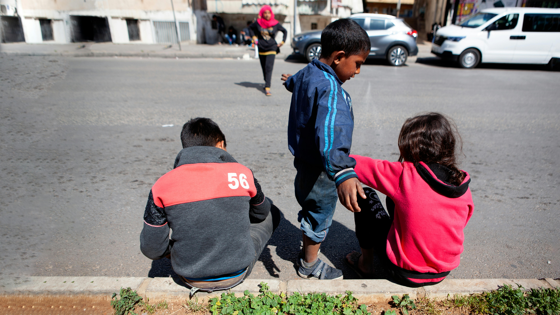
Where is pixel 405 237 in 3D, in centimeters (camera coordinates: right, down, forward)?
(71, 45, 193)

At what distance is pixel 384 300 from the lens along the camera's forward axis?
2.05m

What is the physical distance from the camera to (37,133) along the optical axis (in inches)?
200

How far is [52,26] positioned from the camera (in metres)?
14.0

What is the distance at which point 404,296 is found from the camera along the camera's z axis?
2.02 metres

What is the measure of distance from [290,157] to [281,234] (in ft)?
5.42

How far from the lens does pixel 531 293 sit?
6.74ft

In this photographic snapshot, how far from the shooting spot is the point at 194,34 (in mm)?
19203

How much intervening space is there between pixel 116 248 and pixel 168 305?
977 millimetres

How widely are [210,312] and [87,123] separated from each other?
15.5 feet

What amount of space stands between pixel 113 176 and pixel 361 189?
3.26 m

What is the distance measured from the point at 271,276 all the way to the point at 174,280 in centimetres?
71

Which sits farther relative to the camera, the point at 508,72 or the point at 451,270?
the point at 508,72

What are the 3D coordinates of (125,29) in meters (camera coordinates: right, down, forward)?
(-8.00, -6.64, 17.73)

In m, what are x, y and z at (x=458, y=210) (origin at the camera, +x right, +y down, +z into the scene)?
(0.96, 0.29, 1.84)

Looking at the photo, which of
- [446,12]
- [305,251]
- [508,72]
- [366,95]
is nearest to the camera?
[305,251]

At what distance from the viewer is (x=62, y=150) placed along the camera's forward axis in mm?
4562

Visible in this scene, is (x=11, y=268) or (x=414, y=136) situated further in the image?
(x=11, y=268)

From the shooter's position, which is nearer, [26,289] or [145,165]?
[26,289]

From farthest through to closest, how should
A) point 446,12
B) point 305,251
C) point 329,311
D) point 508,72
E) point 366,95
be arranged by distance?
point 446,12 → point 508,72 → point 366,95 → point 305,251 → point 329,311

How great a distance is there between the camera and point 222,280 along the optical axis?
1.95 metres

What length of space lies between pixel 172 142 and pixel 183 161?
330 cm

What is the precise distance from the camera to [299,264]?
97.5 inches
